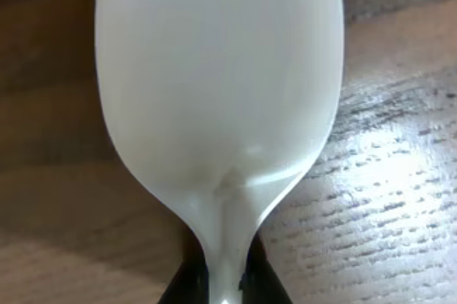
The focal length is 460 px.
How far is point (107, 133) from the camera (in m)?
0.079
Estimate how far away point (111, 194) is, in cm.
8.6
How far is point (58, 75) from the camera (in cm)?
7.4
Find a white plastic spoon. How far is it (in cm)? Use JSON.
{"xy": [220, 34], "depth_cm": 6.7}
